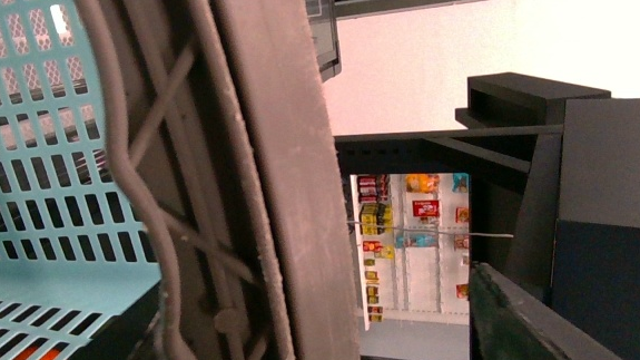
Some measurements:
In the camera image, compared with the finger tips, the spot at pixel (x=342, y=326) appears lower.
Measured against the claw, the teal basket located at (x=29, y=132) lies left.
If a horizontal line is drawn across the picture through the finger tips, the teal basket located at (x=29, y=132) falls above it.
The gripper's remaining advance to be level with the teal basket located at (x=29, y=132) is 180 mm.
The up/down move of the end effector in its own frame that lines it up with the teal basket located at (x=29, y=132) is 43 mm down.
